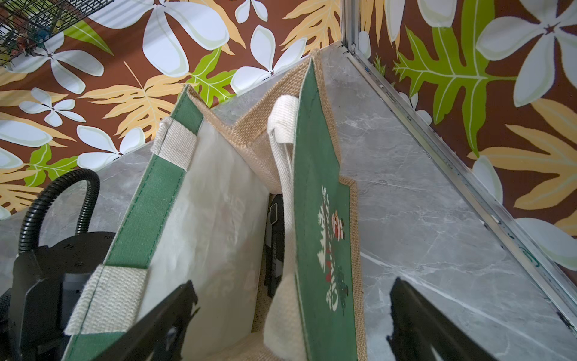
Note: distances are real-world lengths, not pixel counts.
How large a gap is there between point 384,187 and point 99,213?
2.160 feet

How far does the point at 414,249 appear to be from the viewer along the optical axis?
0.960 feet

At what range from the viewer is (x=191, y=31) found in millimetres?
436

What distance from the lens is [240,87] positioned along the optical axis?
1.864 ft

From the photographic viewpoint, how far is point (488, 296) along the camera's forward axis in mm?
251

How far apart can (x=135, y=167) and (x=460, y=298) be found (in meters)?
0.708

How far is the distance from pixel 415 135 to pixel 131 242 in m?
0.423

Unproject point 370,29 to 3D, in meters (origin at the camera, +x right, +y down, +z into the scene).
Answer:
(0.195, -0.328, 0.471)

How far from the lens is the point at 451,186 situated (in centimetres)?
31.3

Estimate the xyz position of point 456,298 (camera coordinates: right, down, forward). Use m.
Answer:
(0.217, 0.141, 0.258)

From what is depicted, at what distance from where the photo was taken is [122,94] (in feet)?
1.597

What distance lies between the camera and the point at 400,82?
447 millimetres

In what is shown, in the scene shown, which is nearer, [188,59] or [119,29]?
[119,29]

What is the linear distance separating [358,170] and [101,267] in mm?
351

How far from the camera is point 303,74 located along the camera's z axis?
167mm

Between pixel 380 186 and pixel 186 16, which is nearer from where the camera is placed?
pixel 380 186

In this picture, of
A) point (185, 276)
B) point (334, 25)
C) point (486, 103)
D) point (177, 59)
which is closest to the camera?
point (185, 276)

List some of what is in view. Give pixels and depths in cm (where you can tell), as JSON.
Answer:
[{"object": "black cutter", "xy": [274, 238], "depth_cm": 33.6}, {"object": "pouch", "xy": [324, 219]}]
